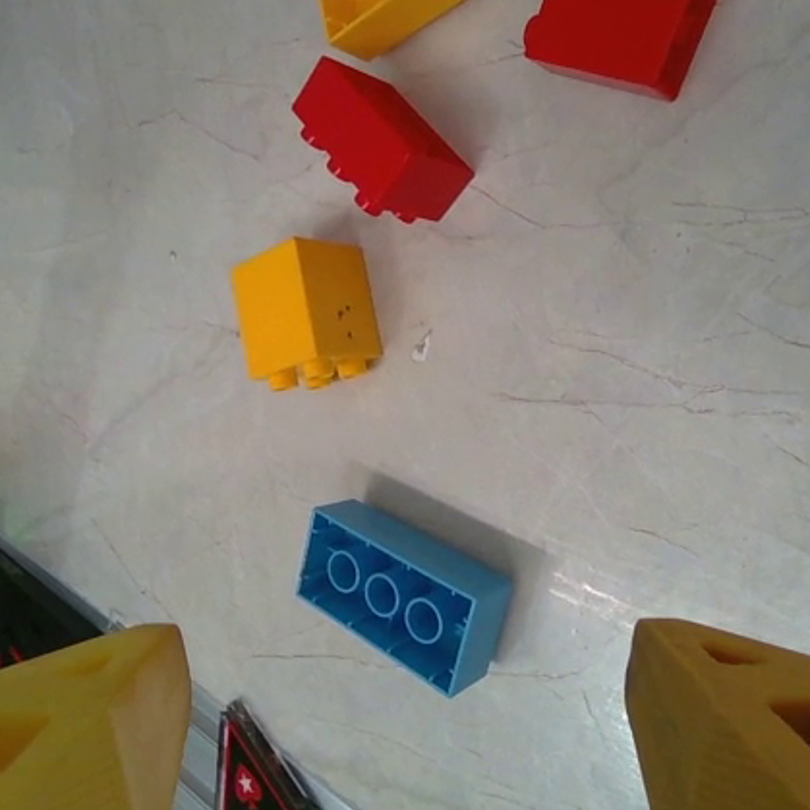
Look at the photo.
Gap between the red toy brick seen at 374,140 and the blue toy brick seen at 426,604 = 3.5 inches
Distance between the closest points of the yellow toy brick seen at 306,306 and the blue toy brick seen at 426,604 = 1.4 inches
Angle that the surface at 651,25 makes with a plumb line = 89 deg
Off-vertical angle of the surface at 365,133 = 88 deg
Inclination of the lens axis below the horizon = 52 deg
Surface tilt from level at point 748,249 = 0 deg
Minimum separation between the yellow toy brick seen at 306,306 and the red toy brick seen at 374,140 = 0.9 inches
